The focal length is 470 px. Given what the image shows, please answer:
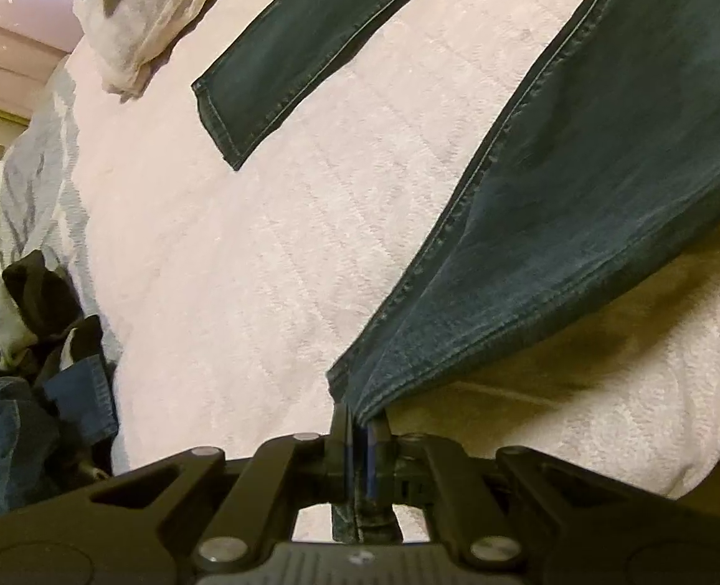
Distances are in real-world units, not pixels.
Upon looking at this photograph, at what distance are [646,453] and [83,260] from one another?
32.71 inches

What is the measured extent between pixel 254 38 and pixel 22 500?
0.594 metres

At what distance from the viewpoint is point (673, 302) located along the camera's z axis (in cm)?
20.7

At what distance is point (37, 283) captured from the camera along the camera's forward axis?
653 millimetres

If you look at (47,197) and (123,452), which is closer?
(123,452)

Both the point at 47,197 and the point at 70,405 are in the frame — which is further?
the point at 47,197

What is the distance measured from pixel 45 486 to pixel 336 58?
565 millimetres

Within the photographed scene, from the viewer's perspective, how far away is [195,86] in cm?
54.9

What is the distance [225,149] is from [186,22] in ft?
1.143

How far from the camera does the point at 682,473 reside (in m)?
0.190

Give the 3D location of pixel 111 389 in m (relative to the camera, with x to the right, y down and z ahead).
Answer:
(-0.350, 0.130, 0.575)

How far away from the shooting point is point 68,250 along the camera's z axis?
0.759 metres

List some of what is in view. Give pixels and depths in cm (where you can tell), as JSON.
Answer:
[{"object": "pale pink quilted bedspread", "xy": [261, 257]}, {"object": "beige cloth", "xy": [166, 2], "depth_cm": 59.7}]

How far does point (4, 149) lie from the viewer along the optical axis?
137.7 cm

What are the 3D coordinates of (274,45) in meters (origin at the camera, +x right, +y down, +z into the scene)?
(-0.095, -0.274, 0.455)

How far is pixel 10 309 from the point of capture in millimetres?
578

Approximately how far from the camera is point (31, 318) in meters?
0.621
